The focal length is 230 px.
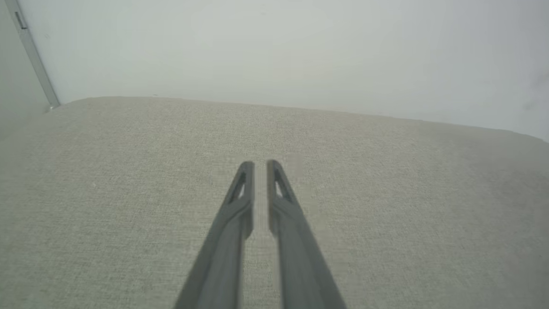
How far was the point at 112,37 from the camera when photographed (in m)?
0.533

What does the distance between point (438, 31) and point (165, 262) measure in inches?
28.43

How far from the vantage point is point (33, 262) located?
17.3 cm

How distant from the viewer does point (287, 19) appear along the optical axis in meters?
0.523

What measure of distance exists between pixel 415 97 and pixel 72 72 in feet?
3.085

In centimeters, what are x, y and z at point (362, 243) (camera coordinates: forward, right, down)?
(22.2, 8.4, 8.6)

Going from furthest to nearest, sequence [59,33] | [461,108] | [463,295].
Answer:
[461,108] → [59,33] → [463,295]

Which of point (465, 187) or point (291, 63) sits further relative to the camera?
point (291, 63)

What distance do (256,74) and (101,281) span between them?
53.3 cm

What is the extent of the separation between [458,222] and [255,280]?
23.3 cm

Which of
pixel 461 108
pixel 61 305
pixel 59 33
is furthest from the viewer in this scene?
pixel 461 108

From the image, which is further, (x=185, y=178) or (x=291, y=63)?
(x=291, y=63)

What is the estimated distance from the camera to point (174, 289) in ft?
0.567

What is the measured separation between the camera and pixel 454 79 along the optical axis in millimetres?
621

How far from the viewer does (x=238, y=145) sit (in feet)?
1.063

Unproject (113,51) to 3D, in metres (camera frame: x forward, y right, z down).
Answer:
(0.552, -0.400, -0.256)

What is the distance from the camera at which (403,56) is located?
0.580 metres

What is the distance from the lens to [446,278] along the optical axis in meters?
0.206

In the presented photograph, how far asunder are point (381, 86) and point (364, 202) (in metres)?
0.475

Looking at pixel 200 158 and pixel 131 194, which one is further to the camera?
pixel 200 158

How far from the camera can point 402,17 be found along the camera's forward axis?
0.527 meters

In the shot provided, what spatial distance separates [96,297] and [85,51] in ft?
2.077

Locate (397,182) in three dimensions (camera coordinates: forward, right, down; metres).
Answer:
(0.295, 0.157, 0.036)
